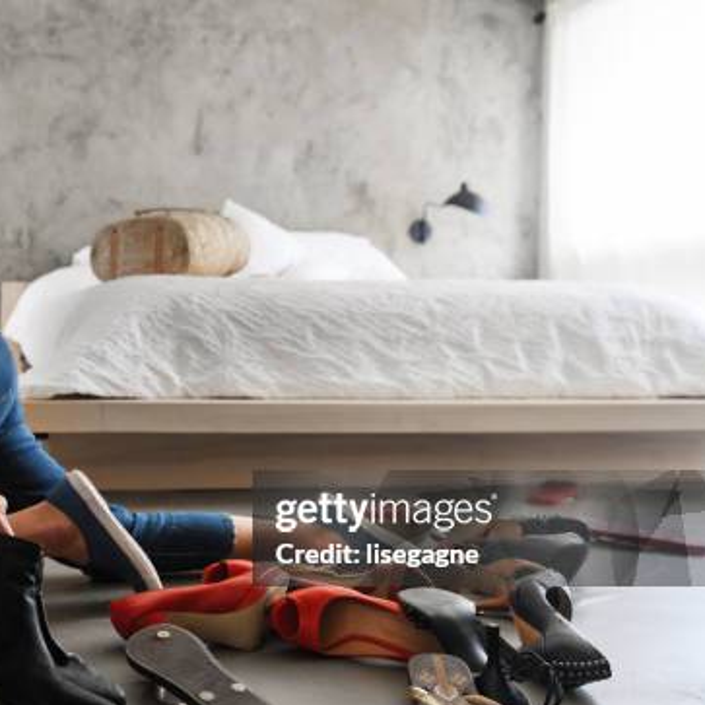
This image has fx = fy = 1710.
(1) Which is nearer in depth, the red shoe at x=348, y=624 or the spot at x=197, y=550?
Solution: The red shoe at x=348, y=624
(2) Tell me how far it is between the black sandal with straps at x=554, y=630 and the red shoe at x=348, y=624.
Solution: 0.8 feet
(3) what is distance of the black flip flop at x=201, y=682 to the camera
Solution: 6.4 feet
(4) How far does the camera sit from the black sandal with straps at x=554, y=630?
Solution: 6.8 feet
(5) Please report the distance between the lens and the spot at x=303, y=632.
Solution: 7.1 feet
(6) The spot at x=490, y=593 is less than 20 feet from camera, true? (yes/no)
Solution: Yes
(7) Compute the depth of the spot at x=338, y=566 in camera coordinates.
Solution: 7.4 feet
